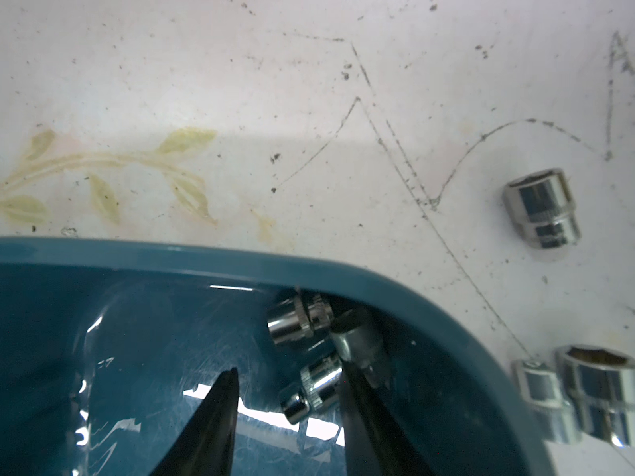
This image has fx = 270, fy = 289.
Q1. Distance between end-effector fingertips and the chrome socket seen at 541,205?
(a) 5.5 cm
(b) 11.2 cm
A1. b

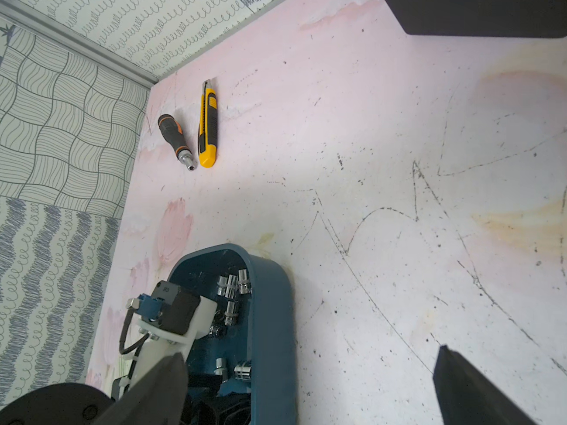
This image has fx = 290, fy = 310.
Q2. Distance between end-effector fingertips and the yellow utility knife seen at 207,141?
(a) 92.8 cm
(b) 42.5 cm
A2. b

